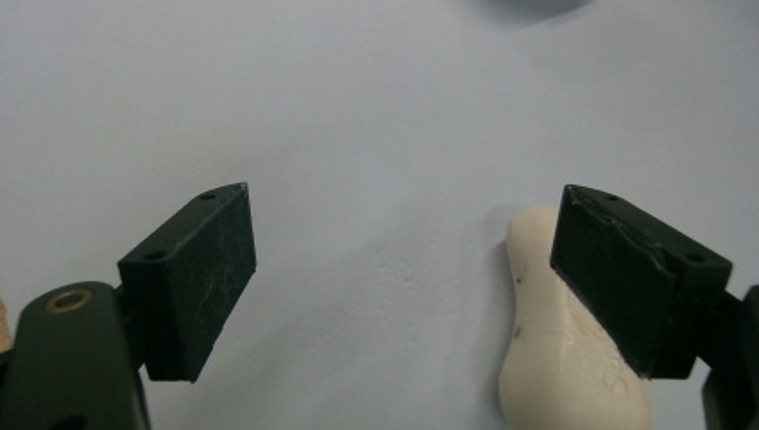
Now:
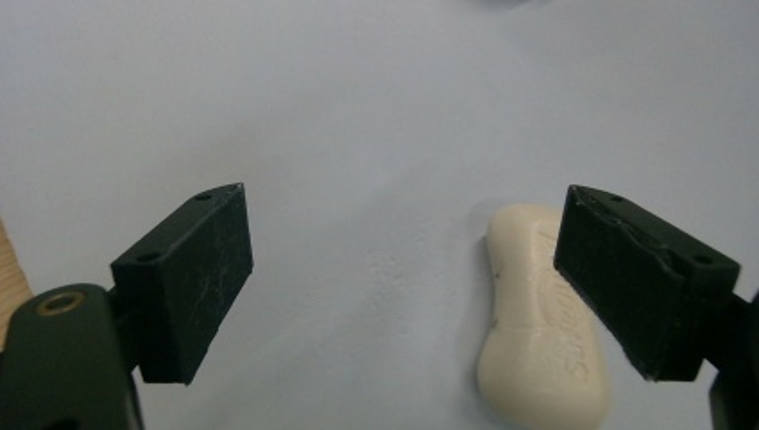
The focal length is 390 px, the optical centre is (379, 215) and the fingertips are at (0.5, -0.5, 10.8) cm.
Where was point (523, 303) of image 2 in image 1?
[551, 308]
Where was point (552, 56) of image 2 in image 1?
[566, 71]
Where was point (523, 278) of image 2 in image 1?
[550, 281]
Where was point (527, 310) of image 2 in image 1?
[556, 316]
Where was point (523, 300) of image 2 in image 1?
[551, 305]
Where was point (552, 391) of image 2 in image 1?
[590, 408]
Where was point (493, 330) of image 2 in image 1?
[516, 340]
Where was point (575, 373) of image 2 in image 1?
[615, 389]
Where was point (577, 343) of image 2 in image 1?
[614, 355]
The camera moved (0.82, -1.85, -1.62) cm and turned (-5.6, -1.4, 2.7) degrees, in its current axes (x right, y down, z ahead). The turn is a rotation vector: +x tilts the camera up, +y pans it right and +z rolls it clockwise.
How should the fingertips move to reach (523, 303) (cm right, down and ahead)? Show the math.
Match in image 1: (551, 308)
Lens distortion: small
Corrected for the turn = (551, 308) rotated by (5.6, 1.4, -2.7) degrees = (563, 261)
Disparity in y = 261 - 303 = -42 px
Pixels from centre = 261 - 215 = 46 px
Depth = (focal length * move down - pixels from centre * move ahead) / disparity = (390 * (-1.85) - 46 * (-1.62)) / (-42) = (-721.5 - (-74.52)) / (-42) = -646.98 / (-42) = 15.4 cm
Right of the camera = (x - centre x) * depth / focal length = (523 - 379) * 15.4 / 390 = 5.7 cm
Down from the camera = (y - centre y) * depth / focal length = (303 - 215) * 15.4 / 390 = 3.5 cm
Offset = (right, down, depth) - fingertips = (5.7, 3.5, 15.4) - (0.5, -0.5, 10.8) = (5.2, 4.0, 4.6) cm
Between the fingers? no
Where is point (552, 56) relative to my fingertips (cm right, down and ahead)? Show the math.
Match in image 1: (566, 71)
Lens distortion: small
Corrected for the turn = (566, 71) rotated by (5.6, 1.4, -2.7) degrees = (578, 14)
Disparity in y = 14 - 56 = -42 px
Pixels from centre = 14 - 215 = -201 px
Depth = (focal length * move down - pixels from centre * move ahead) / disparity = (390 * (-1.85) - (-201) * (-1.62)) / (-42) = (-721.5 - 325.62) / (-42) = -1047.12 / (-42) = 24.9 cm
Right of the camera ≈ 11.2 cm
Down from the camera ≈ -10.3 cm
Offset = (right, down, depth) - fingertips = (11.2, -10.3, 24.9) - (0.5, -0.5, 10.8) = (10.7, -9.8, 14.1) cm
Between the fingers? no
